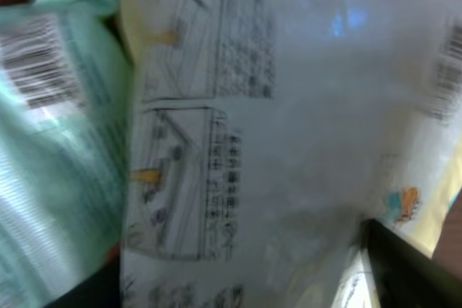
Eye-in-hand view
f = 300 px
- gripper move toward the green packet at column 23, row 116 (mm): left: 66, then up: 43, then forward: 6
